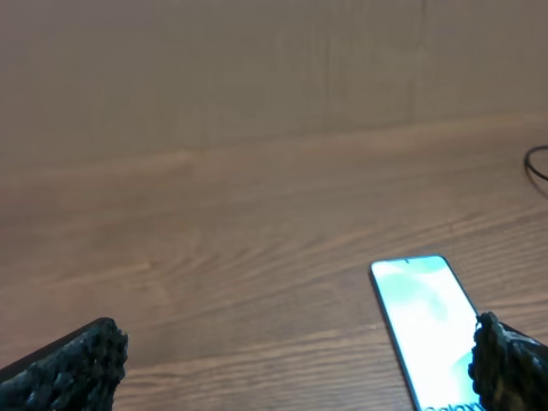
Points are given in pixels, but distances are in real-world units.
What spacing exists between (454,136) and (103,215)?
0.523 meters

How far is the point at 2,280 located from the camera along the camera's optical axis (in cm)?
39.8

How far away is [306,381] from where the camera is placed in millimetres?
274

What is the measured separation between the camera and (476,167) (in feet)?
1.615

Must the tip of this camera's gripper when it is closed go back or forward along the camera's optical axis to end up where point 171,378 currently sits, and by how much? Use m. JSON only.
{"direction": "forward", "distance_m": 0.195}

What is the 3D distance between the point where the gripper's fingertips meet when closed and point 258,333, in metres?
0.231

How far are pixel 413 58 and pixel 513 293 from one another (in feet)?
1.309

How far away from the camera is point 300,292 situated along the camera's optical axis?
0.344 meters

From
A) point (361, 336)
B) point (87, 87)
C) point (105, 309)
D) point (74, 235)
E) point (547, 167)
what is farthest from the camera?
point (87, 87)

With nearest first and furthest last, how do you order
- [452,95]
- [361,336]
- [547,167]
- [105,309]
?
[361,336]
[105,309]
[547,167]
[452,95]

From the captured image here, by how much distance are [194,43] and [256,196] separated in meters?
0.236

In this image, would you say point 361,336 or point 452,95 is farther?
point 452,95

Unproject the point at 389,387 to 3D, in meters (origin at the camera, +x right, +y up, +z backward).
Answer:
(0.085, -0.133, -0.264)

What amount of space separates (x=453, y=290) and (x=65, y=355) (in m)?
0.317

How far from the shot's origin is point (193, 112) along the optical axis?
1.899 feet

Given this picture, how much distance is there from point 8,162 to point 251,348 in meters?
0.514

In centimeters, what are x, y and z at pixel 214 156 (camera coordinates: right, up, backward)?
(-9.1, 7.5, -58.1)

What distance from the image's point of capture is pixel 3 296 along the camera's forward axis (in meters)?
0.379

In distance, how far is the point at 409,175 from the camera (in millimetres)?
491

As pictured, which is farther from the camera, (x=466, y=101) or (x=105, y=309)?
(x=466, y=101)

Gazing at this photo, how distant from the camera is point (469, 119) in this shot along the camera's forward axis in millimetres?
617

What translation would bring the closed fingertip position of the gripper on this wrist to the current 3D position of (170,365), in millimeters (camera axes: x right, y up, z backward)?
(-87, -93, -203)

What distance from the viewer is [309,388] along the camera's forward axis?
0.270m

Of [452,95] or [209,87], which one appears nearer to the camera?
[209,87]

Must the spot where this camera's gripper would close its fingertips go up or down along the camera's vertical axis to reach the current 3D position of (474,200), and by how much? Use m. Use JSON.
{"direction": "up", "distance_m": 0.040}

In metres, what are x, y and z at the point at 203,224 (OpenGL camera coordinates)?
(-0.081, -0.022, -0.443)

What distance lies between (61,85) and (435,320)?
21.97 inches
